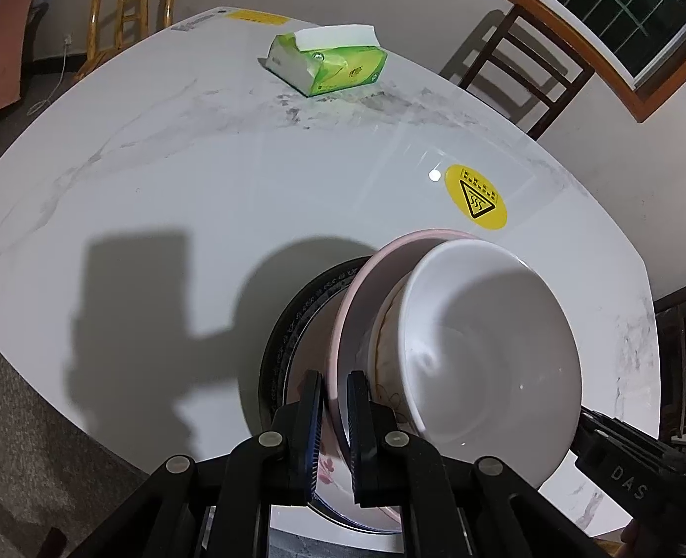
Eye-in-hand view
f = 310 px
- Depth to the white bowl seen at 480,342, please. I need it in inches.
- ~6.3 in
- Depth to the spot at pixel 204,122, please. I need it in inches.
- ~10.5 in
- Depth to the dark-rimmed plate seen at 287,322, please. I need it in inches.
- ~6.8 in
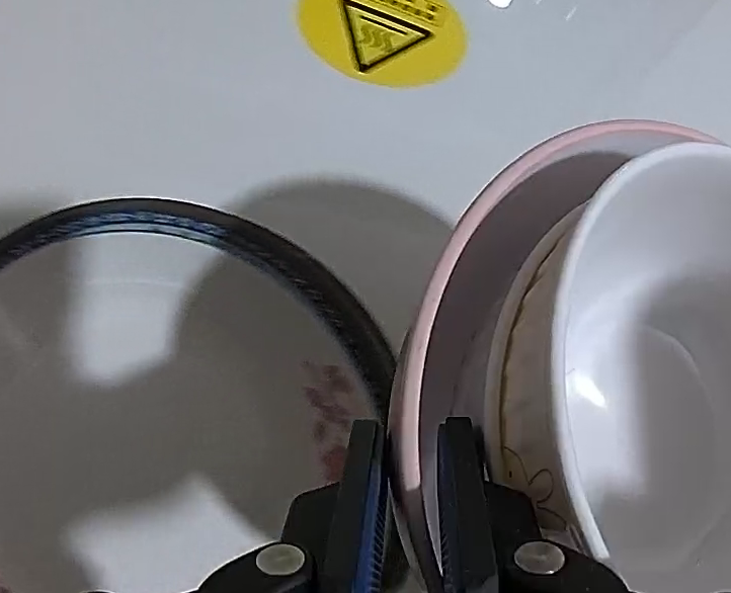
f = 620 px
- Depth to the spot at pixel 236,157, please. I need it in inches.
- ~10.9 in
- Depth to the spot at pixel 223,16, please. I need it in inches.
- ~12.0 in
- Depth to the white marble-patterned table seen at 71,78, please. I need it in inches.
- ~10.8 in
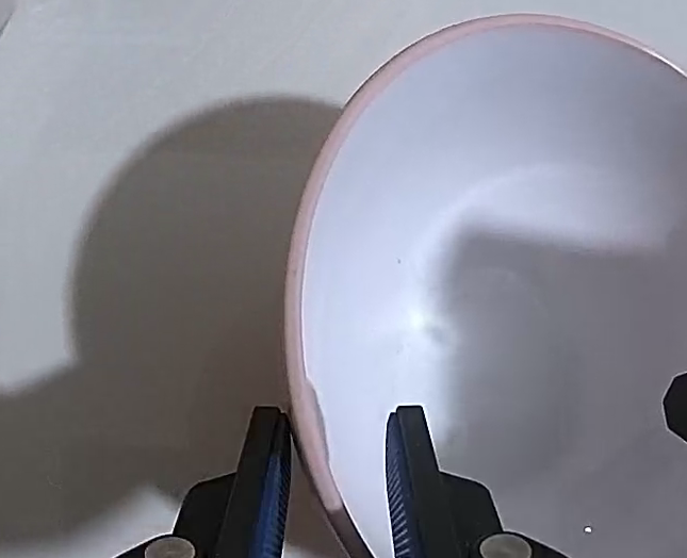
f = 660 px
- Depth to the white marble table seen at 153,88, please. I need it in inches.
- ~8.8 in
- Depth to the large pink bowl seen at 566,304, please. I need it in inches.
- ~7.3 in
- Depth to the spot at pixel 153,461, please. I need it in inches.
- ~7.4 in
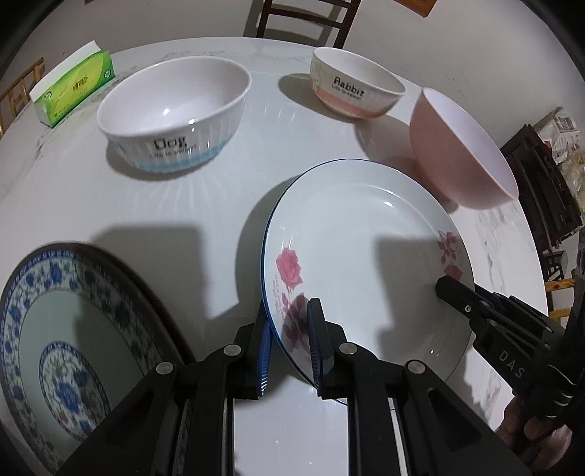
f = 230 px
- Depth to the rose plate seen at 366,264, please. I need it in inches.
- ~6.0 in
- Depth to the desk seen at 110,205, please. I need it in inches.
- ~5.1 in
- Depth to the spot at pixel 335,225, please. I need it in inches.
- ~6.1 in
